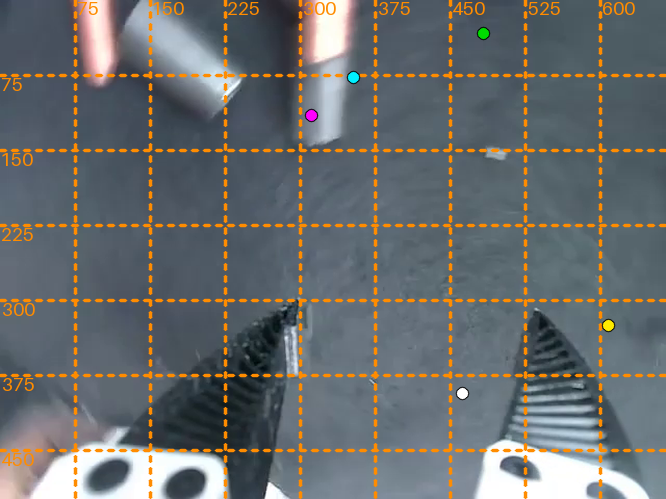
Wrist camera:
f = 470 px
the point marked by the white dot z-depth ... 24.0 cm
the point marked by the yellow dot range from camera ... 21.3 cm
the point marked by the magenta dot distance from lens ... 17.2 cm
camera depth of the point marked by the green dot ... 15.7 cm
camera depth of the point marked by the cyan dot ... 16.6 cm
